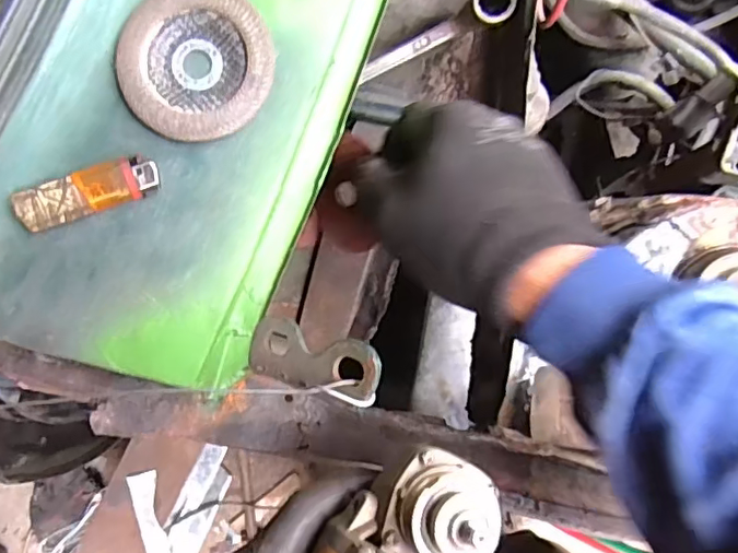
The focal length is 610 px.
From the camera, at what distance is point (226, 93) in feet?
1.085

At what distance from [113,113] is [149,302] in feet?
0.353

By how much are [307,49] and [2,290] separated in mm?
217

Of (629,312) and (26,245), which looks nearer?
(629,312)

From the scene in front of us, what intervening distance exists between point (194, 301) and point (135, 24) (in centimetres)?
15.3

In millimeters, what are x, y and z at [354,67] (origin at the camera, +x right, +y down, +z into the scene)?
(-11, -124, 368)

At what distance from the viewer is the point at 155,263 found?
0.327 m

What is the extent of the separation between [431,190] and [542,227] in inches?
2.12

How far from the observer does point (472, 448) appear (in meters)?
0.381

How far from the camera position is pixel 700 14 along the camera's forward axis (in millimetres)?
770

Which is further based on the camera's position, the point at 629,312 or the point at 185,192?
the point at 185,192

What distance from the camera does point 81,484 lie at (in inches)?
49.27

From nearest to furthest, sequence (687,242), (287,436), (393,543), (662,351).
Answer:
1. (662,351)
2. (393,543)
3. (287,436)
4. (687,242)

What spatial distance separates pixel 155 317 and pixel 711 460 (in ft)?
0.848

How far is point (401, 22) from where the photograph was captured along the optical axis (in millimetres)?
470

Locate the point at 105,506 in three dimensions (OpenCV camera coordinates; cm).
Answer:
(-47.4, 41.3, 102.8)

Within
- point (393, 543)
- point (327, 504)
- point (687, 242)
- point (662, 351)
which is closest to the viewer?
point (662, 351)

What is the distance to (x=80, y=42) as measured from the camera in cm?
31.1

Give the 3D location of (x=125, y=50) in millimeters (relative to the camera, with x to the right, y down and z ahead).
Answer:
(-132, -122, 315)

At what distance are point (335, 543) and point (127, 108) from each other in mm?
252

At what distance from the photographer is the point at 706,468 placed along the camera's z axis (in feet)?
0.799

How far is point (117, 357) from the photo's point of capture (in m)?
0.323

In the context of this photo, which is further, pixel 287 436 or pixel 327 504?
pixel 287 436
